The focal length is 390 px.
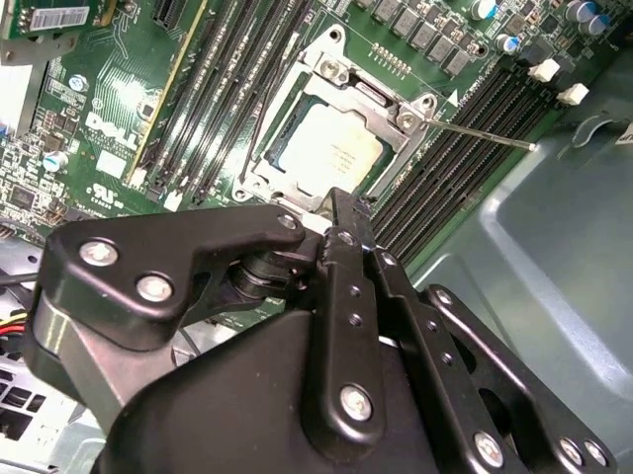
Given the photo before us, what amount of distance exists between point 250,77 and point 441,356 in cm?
15.4

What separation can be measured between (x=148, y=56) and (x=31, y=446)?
0.215 meters

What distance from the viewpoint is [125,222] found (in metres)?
0.078

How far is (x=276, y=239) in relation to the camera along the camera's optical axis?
0.339ft

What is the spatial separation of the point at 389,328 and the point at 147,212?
17.2cm

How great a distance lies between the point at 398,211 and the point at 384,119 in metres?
0.057

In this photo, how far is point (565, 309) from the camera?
155mm

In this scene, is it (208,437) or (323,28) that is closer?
(208,437)

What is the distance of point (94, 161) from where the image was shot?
0.206 metres

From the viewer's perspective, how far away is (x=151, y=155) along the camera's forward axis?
197 mm

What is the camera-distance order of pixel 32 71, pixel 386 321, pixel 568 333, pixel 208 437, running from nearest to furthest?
pixel 208 437 < pixel 386 321 < pixel 568 333 < pixel 32 71

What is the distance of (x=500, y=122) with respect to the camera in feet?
0.644

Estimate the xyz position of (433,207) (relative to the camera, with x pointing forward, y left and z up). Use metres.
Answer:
(0.222, -0.067, 0.015)

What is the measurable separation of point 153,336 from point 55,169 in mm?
177

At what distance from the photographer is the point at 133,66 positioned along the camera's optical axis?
18.3 centimetres

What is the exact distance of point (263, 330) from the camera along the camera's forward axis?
7.8cm

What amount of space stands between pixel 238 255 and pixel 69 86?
0.155m

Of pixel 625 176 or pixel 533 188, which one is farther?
pixel 533 188

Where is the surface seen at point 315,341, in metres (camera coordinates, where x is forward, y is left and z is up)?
(0.077, 0.000, -0.021)

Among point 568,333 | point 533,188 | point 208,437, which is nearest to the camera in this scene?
point 208,437

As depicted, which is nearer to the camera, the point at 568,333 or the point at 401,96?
the point at 568,333

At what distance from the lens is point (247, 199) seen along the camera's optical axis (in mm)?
221

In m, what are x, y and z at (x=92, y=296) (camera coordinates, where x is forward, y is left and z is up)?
(0.063, 0.036, -0.010)
